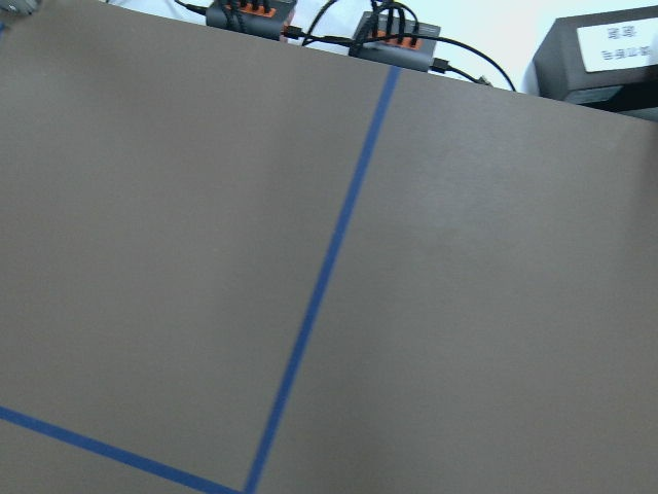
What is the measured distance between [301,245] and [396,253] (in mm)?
83

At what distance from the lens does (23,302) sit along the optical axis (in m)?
0.428

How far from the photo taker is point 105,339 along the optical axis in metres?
0.417

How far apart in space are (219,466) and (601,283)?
35.2cm

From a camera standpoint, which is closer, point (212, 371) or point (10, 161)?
point (212, 371)

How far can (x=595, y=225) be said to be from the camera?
405 millimetres

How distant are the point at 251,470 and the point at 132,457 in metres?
0.102

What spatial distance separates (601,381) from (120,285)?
416mm

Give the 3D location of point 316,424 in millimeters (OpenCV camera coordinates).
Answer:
(-11, 148, 391)

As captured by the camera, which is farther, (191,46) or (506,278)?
(191,46)

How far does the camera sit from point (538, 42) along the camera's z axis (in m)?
0.556

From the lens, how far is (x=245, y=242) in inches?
16.73

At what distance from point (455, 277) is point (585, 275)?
107 mm

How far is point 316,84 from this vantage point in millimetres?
449

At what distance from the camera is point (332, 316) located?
40.6cm

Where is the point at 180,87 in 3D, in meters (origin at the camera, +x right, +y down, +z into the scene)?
(-0.144, -0.152, 0.459)

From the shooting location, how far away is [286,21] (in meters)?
0.527

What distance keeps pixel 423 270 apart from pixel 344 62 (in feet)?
0.692

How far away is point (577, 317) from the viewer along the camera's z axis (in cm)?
39.2

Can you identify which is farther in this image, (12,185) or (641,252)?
(12,185)

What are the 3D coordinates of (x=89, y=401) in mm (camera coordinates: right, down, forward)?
(-206, 135, 408)
